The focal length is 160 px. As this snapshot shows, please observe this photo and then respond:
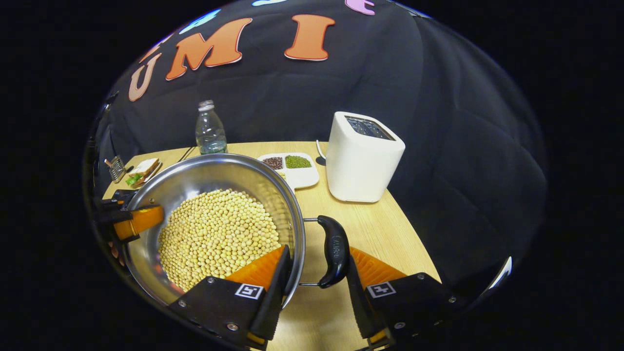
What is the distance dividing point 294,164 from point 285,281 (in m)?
0.357

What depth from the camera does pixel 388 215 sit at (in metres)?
0.309

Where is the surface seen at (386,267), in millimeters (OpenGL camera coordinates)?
(51, -70, -84)

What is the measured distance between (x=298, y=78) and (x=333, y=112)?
0.215 metres

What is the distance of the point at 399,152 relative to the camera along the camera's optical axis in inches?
9.93

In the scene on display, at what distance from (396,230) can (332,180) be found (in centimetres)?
18.4

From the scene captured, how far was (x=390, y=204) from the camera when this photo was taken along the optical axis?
34.2cm

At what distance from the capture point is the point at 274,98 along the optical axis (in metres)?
0.500

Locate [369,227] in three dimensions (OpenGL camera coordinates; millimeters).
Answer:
(110, -108, -277)

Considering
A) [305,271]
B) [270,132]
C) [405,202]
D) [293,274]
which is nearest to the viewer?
[293,274]

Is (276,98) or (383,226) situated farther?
(276,98)

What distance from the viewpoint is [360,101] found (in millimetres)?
556

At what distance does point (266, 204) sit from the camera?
0.205 m

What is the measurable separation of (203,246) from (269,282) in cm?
13.7

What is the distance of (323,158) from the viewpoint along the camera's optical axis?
0.490 meters

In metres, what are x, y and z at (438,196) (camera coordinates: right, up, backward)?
(0.559, -0.089, -0.528)

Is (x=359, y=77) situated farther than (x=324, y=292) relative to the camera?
Yes

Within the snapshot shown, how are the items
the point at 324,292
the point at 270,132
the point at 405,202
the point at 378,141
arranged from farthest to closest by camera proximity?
the point at 405,202
the point at 270,132
the point at 378,141
the point at 324,292

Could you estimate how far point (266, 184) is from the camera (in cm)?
18.7

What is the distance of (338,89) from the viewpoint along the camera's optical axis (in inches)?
20.20

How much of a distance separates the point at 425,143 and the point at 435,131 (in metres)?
0.086

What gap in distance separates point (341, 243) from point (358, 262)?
2.5cm

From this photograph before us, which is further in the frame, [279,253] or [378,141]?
[378,141]
